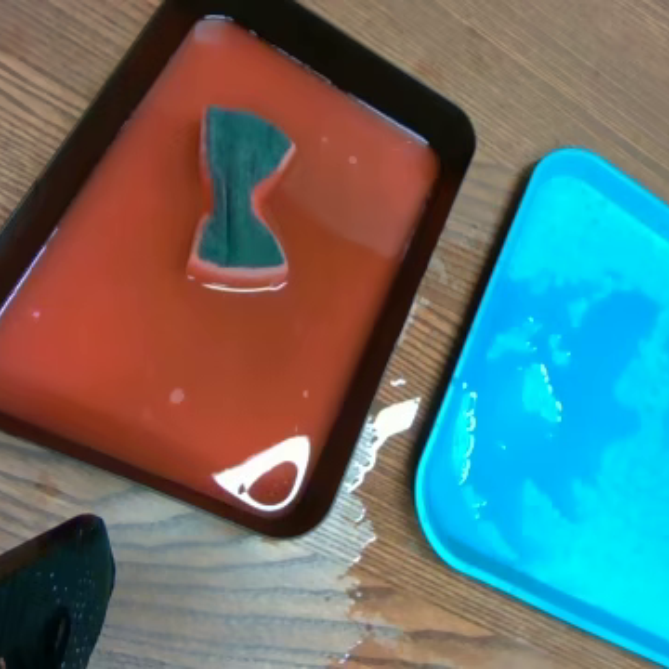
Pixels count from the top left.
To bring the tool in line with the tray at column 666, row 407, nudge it right.
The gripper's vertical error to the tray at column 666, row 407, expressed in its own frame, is 162 millimetres down.
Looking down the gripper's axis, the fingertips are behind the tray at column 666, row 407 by 292 millimetres.
